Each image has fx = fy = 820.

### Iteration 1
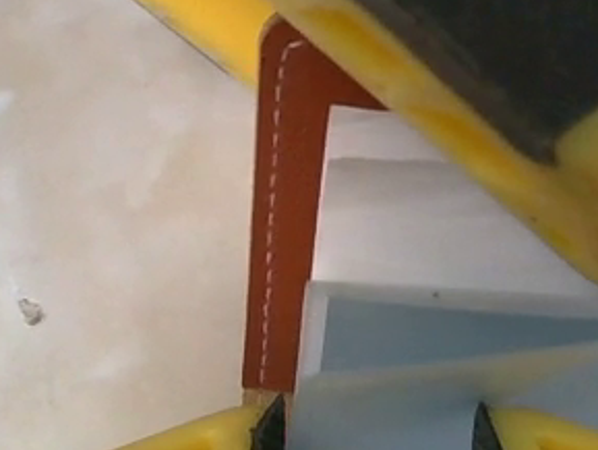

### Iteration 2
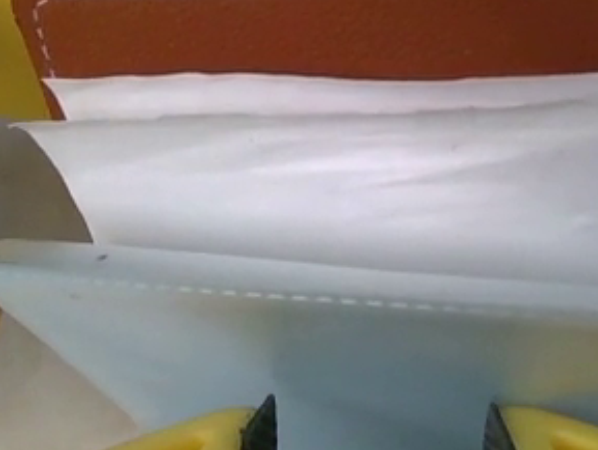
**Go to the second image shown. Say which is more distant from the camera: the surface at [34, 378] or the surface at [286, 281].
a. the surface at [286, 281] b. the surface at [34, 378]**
b. the surface at [34, 378]

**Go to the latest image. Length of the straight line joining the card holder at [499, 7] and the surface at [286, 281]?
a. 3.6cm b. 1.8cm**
a. 3.6cm

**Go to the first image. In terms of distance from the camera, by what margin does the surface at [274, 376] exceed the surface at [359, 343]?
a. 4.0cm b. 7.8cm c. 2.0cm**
c. 2.0cm

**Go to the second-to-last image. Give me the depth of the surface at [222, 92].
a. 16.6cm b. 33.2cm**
a. 16.6cm

